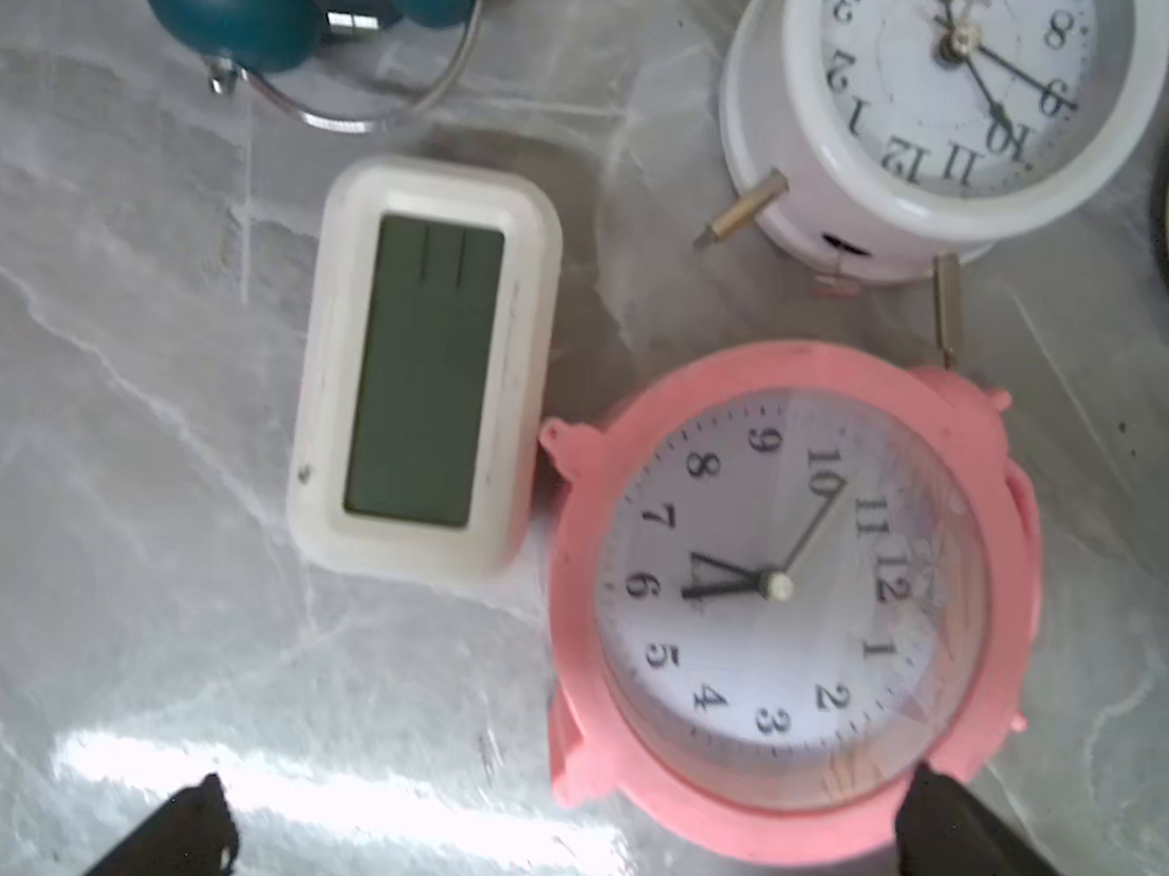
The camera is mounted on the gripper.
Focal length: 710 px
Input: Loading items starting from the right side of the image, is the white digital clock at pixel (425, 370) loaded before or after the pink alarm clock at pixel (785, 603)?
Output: after
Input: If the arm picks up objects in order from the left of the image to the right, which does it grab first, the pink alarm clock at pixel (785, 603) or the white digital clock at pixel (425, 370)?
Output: the white digital clock
